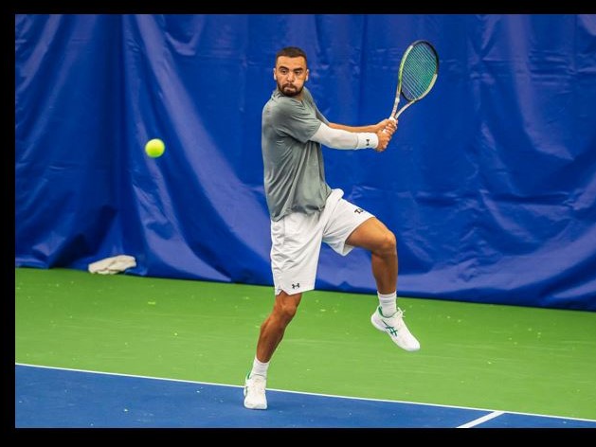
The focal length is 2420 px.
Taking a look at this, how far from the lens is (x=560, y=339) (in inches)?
695

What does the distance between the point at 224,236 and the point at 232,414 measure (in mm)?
9591

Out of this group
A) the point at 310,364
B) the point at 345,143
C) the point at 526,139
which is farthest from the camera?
the point at 526,139

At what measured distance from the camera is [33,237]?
2369 centimetres

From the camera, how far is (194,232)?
2262cm

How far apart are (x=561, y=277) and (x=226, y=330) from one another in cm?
350

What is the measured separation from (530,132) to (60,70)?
523cm

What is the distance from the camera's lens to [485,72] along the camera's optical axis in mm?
20312

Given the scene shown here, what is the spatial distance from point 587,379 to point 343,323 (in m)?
3.92

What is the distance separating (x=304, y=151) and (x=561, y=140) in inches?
288

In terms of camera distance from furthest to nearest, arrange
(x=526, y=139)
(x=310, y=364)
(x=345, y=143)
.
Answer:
1. (x=526, y=139)
2. (x=310, y=364)
3. (x=345, y=143)

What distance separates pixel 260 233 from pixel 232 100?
49.0 inches

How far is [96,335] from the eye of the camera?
17.3m

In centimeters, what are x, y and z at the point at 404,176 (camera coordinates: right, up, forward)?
(92, 41, 2099)

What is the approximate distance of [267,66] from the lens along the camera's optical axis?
2179 cm

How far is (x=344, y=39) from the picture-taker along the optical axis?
21169 millimetres

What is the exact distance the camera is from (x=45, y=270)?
23.3 metres

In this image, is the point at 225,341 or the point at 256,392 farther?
the point at 225,341

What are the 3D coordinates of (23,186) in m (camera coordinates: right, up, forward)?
(-2.69, 0.37, 23.67)

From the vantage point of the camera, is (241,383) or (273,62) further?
(273,62)

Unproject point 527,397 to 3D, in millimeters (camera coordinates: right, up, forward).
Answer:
(1322, -1002, 13924)

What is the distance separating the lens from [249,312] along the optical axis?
63.8 ft

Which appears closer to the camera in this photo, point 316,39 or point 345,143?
point 345,143
